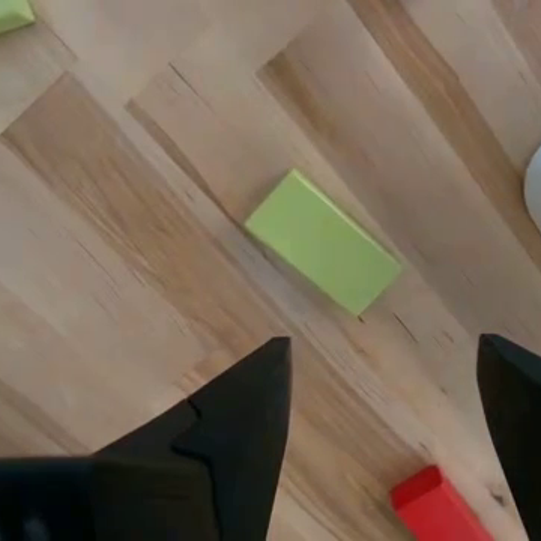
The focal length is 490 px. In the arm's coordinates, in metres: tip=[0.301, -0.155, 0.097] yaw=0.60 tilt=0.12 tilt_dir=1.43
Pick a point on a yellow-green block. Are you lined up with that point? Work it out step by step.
Yellow-green block: at (323, 242)
Spot straight below the gripper: (352, 254)
Gap right in the picture ≈ -0.012 m
Gap up in the picture ≈ 0.006 m
Picture right, in the arm's axes = (cos(yaw), sin(yaw)) = (cos(0.60), sin(0.60)) = (0.825, 0.565)
Picture up, in the arm's axes = (-sin(yaw), cos(yaw)) = (-0.565, 0.825)
Move = gap right × picture right + gap up × picture up = -0.012 × (0.825, 0.565) + 0.006 × (-0.565, 0.825) = (-0.013, -0.002) m
New position = tip + move = (0.301, -0.155) + (-0.013, -0.002) = (0.288, -0.157) m
Length of the move = √((-0.013)² + (-0.002)²) = 0.013 m
Lined up (within 0.02 m)? 0.013 < 0.02, so yes
